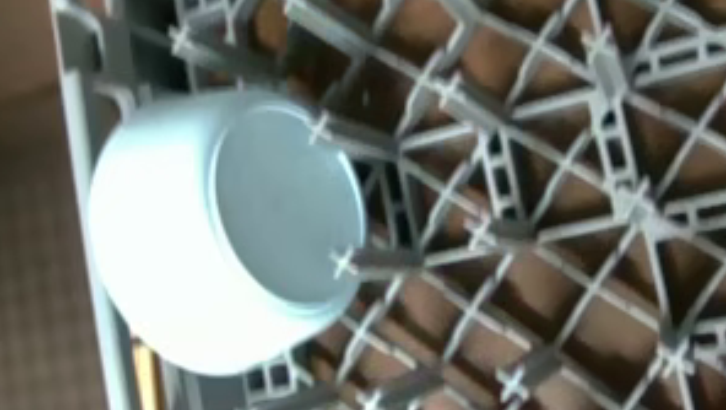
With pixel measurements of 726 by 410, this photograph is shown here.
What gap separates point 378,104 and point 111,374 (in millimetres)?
174

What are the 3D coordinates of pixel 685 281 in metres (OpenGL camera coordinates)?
(0.134, -0.032, -0.330)

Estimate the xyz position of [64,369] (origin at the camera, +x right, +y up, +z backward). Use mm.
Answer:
(-171, -95, -453)

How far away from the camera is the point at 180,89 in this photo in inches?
16.40

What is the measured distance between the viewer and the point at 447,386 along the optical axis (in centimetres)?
36.0

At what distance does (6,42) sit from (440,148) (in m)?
0.290

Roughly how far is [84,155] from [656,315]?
0.817 feet

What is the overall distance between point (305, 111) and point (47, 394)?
0.845ft

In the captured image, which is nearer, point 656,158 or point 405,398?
point 405,398

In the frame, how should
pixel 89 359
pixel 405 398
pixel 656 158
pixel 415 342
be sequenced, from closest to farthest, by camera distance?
pixel 405 398 < pixel 656 158 < pixel 415 342 < pixel 89 359

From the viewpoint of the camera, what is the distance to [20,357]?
1.526 feet

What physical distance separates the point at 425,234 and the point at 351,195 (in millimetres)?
49

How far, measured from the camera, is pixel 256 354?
0.970 ft

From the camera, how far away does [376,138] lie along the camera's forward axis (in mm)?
352

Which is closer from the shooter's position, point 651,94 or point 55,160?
point 651,94

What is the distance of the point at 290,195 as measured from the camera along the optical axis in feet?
1.000

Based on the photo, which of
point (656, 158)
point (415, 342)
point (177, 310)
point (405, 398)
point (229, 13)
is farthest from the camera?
point (229, 13)

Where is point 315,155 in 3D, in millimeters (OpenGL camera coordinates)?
(-19, 20, -321)

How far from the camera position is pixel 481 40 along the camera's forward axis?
371mm

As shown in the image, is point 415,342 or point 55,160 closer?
point 415,342

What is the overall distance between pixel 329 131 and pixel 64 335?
23.9cm

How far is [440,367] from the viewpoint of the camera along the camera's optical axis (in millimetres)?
360

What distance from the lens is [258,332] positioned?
0.288m
